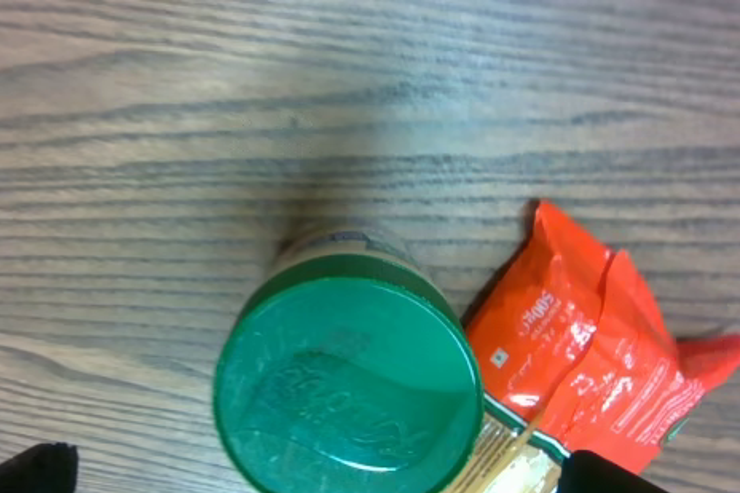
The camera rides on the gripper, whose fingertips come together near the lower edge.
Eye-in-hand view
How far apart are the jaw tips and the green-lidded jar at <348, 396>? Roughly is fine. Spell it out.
Two centimetres.
